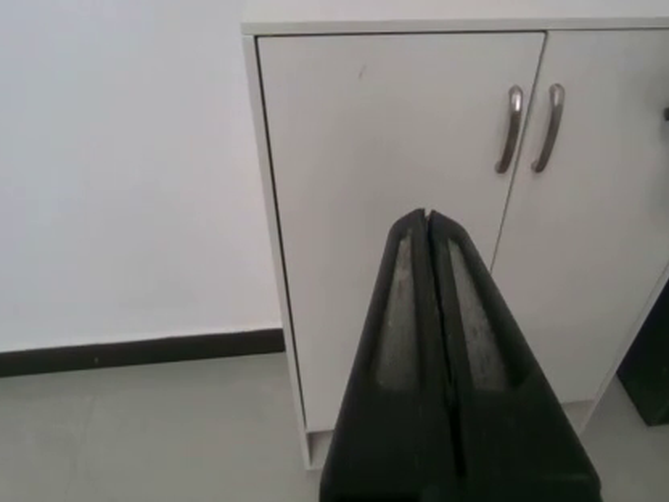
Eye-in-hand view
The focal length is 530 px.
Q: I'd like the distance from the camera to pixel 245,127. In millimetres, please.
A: roughly 765 mm
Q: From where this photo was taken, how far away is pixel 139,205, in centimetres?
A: roughly 85.0 cm
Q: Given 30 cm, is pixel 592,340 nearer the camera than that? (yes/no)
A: no
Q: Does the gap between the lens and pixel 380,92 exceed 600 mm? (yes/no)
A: no
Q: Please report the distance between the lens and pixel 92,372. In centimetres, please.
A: roughly 108.3 cm
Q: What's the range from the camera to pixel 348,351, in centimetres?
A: roughly 68.3 cm
